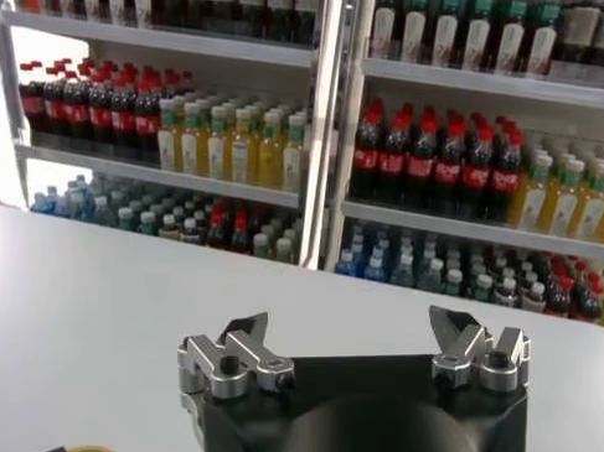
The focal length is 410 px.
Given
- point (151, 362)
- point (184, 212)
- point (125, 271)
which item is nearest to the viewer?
point (151, 362)

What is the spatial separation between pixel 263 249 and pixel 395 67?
59.9 centimetres

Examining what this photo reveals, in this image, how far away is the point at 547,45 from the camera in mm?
880

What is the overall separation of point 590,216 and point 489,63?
1.464 ft

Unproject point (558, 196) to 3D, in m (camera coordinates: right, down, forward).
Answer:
(0.624, -0.073, 0.941)

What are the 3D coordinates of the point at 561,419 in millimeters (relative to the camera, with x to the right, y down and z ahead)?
(243, 182, 359)

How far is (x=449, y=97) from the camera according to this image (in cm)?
124.2

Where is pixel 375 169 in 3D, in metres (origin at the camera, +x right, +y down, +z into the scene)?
(0.192, -0.148, 1.055)

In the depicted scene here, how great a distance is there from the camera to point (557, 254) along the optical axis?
3.876 ft

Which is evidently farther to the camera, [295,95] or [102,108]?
[295,95]

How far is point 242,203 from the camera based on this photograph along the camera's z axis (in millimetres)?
1328

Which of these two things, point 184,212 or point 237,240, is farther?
point 184,212

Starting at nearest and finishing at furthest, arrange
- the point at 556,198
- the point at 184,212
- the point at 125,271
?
1. the point at 125,271
2. the point at 556,198
3. the point at 184,212

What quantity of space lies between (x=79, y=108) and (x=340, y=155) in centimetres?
75.5

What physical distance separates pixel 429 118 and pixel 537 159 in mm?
289

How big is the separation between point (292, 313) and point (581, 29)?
0.912m

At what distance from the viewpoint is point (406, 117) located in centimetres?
102.2

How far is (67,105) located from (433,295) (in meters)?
1.155

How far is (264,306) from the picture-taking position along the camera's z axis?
0.493 meters

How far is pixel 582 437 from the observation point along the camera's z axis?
34.1 cm

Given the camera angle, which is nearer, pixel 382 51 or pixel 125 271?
pixel 125 271

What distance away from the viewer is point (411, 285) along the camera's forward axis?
1.109 meters

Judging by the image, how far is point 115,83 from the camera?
1.177m
